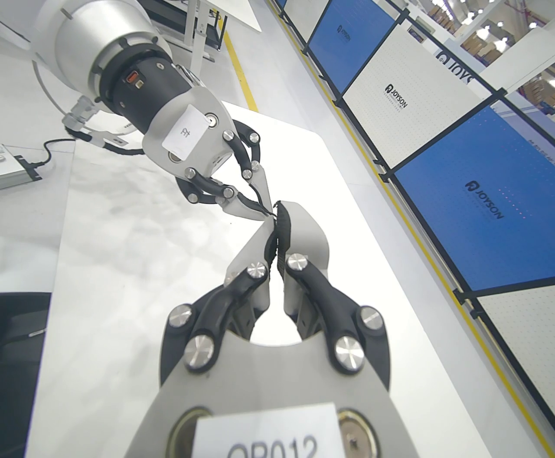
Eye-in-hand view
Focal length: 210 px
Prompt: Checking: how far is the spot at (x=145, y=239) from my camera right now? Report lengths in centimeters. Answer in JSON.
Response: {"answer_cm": 24.6}

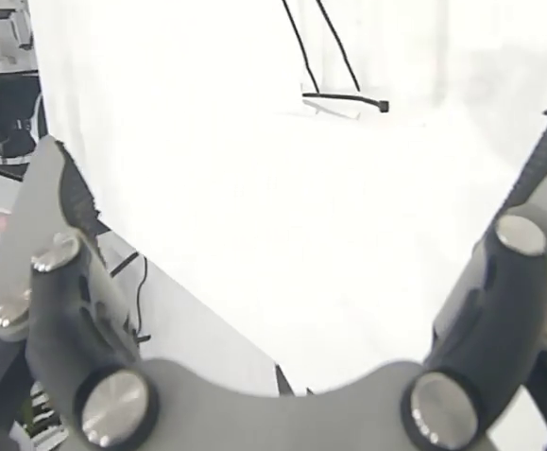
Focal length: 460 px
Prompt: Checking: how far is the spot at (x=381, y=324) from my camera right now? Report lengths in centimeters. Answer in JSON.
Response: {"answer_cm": 26.9}

